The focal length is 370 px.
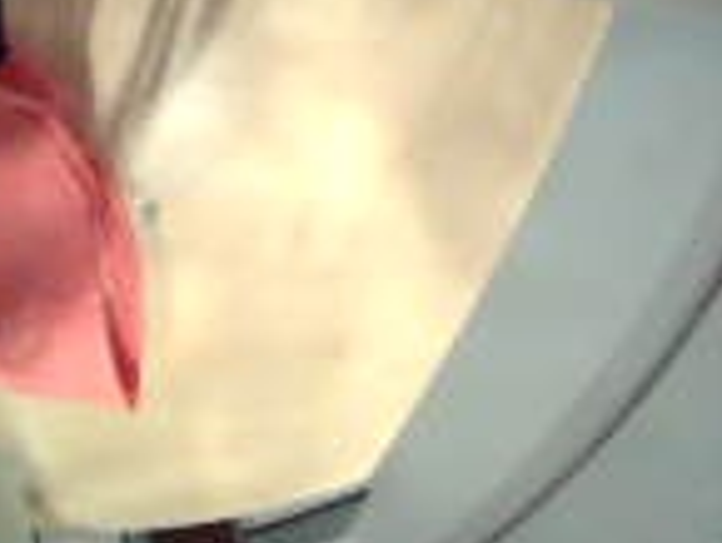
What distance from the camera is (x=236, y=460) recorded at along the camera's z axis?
29.7 cm

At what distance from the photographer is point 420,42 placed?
153 millimetres

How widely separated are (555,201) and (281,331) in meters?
0.625

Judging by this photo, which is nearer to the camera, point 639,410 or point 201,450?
point 201,450

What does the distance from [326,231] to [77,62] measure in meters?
0.137

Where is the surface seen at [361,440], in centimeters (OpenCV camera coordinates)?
(-0.3, 17.4, 38.2)

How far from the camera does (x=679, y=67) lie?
42.4 cm

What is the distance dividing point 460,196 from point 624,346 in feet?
1.880

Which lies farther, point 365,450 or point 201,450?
point 365,450

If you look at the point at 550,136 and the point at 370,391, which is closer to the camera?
the point at 550,136

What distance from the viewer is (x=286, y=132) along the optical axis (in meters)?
0.154

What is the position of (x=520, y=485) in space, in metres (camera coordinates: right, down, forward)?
(0.341, 0.515, 0.787)

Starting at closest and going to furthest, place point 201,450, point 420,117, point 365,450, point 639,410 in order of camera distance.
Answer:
point 420,117
point 201,450
point 365,450
point 639,410

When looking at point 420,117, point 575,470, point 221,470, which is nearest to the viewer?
point 420,117

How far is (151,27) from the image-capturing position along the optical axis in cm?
10.4

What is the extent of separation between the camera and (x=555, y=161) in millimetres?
644

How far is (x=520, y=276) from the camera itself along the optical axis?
73.9cm

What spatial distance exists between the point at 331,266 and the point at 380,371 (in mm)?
133

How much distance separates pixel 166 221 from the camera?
0.154m

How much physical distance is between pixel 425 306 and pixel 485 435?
0.713m

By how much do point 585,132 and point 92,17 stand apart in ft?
2.409

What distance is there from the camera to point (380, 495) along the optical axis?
46.84 inches

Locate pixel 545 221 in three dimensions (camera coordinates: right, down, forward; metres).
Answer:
(0.362, -0.086, 0.680)
